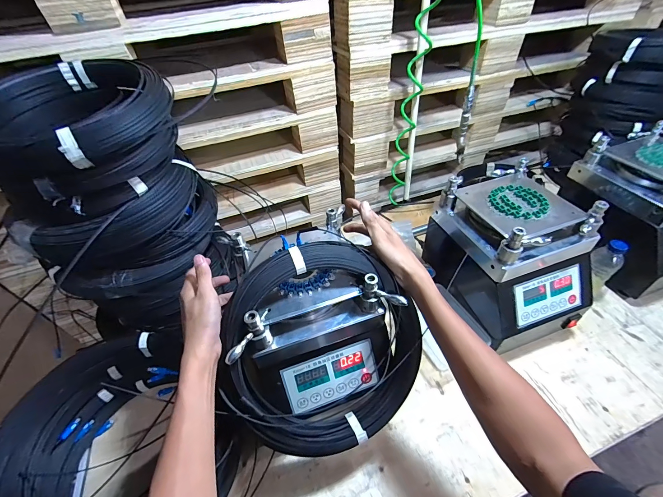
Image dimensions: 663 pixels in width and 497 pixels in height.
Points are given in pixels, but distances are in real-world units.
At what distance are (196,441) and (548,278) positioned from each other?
629 millimetres

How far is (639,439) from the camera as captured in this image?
1.181m

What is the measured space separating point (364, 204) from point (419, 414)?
424 millimetres

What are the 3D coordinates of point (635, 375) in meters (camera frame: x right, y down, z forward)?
(0.615, 0.257, 0.602)

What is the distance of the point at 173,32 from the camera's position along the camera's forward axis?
0.629 metres

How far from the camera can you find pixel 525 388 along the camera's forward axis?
34.4 centimetres

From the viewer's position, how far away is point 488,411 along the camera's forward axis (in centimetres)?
34.7

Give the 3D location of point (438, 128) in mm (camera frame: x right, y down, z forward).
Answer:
(364, -409, 1007)

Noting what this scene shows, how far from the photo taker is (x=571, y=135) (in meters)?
1.005

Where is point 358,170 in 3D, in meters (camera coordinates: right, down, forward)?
(0.089, -0.265, 1.000)

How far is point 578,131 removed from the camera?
96.2 cm

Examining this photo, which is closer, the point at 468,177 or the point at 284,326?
the point at 284,326

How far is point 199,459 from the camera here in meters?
0.313

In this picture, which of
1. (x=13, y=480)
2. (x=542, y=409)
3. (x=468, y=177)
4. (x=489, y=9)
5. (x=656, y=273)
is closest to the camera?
(x=542, y=409)

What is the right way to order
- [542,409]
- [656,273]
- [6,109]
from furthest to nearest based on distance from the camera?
1. [656,273]
2. [6,109]
3. [542,409]

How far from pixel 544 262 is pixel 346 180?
659mm

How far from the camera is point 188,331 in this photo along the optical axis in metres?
0.379

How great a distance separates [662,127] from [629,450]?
4.038ft

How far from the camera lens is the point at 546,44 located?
3.618ft

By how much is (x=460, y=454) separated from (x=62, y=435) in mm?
680

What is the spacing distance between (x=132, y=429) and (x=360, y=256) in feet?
1.929

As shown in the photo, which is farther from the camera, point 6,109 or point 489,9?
point 489,9

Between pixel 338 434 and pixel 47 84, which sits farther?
pixel 47 84
